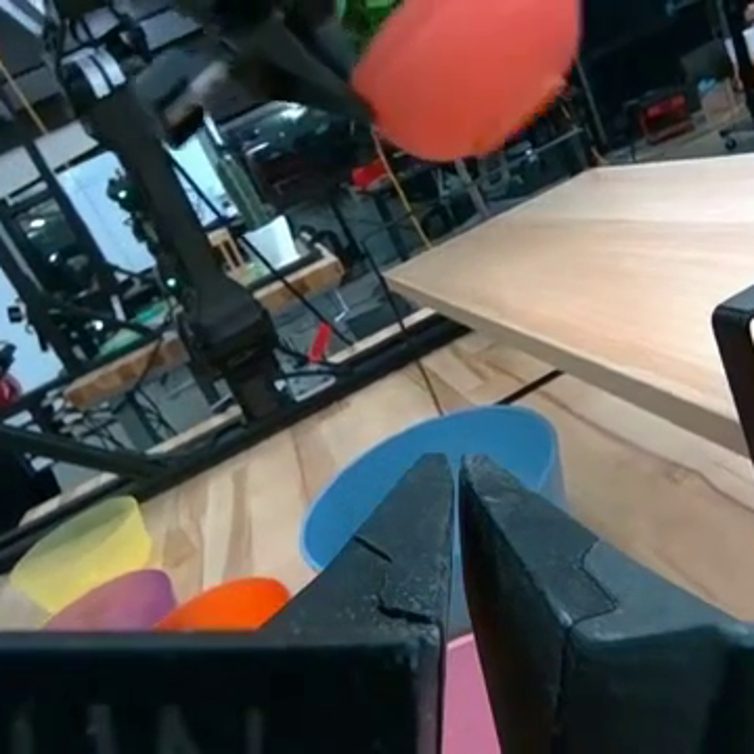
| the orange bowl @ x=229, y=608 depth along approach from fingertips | 0.243 metres |
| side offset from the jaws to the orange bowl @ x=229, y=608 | Left: 0.113 metres |
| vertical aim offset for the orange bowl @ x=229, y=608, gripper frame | Down: 0.222 metres |
